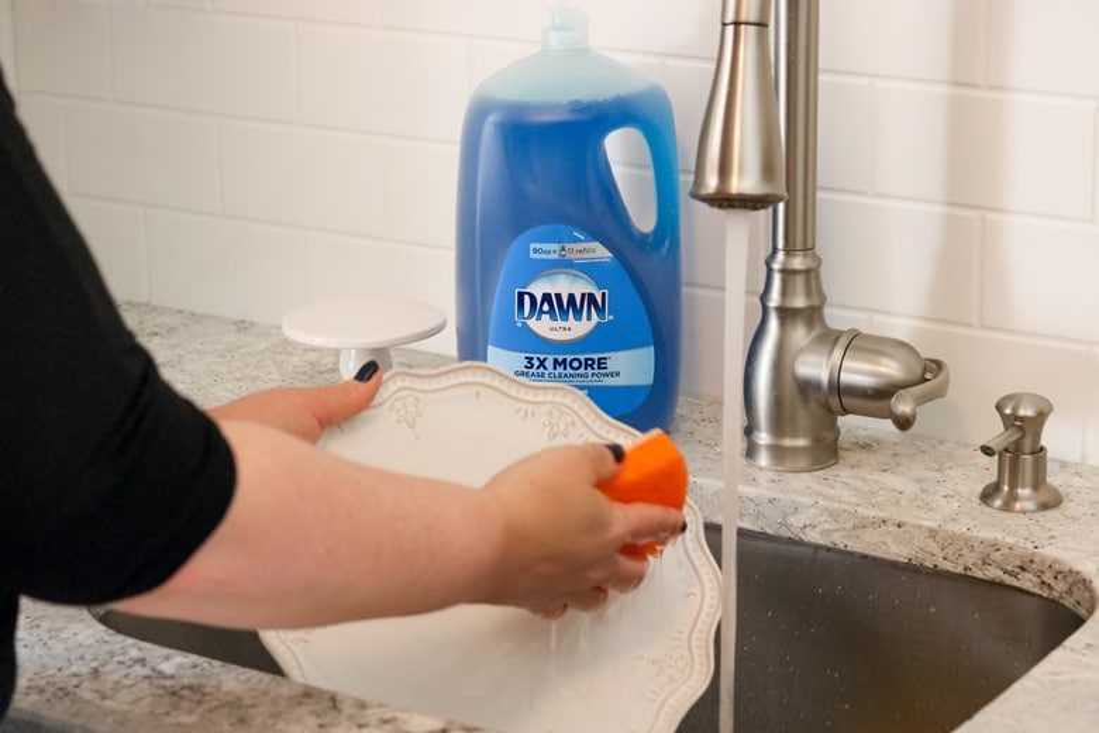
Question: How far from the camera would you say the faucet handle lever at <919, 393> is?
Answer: 1.754 metres.

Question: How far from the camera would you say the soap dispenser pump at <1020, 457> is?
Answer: 1.745 metres.

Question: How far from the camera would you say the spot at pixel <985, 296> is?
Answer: 1.826 metres.

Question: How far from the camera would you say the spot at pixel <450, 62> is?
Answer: 2.016 metres.

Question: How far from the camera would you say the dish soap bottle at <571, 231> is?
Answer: 1.816 metres.

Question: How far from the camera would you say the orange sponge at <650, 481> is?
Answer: 1.524 metres.

